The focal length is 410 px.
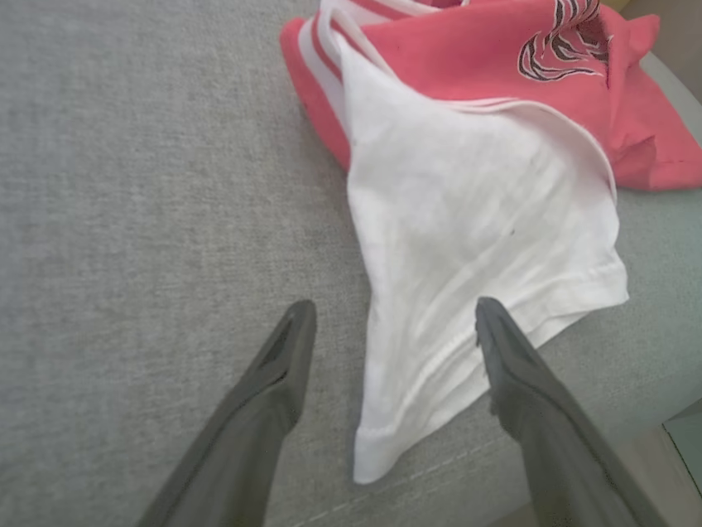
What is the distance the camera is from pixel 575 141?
0.467 feet

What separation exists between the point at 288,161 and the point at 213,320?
0.174ft

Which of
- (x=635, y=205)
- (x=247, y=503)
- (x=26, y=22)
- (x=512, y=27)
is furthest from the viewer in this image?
(x=635, y=205)

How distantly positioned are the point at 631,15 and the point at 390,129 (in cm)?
82.0

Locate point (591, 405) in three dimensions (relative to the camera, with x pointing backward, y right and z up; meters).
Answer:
(-0.169, 0.105, -0.063)

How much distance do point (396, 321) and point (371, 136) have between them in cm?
4.9

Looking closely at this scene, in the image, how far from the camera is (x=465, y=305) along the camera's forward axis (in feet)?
0.422

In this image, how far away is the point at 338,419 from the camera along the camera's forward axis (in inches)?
4.54

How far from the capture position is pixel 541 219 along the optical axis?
0.141 m

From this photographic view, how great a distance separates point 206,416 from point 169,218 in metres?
0.050

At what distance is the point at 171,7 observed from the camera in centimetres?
13.1

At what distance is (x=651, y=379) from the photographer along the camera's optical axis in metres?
0.196

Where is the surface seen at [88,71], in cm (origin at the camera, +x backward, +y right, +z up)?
(-11.1, -7.0, 5.2)

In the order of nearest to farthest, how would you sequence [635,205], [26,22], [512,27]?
1. [26,22]
2. [512,27]
3. [635,205]

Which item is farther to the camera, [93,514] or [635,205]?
[635,205]

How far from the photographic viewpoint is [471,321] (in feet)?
0.425

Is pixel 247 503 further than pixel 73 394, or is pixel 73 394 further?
pixel 73 394

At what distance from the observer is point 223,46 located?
0.132 metres

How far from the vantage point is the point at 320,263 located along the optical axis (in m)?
0.123

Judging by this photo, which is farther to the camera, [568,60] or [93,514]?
[568,60]

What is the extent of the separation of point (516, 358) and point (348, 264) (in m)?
0.061

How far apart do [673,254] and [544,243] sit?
15.0 cm

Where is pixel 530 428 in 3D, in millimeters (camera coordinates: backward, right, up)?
(-71, 32, -30)
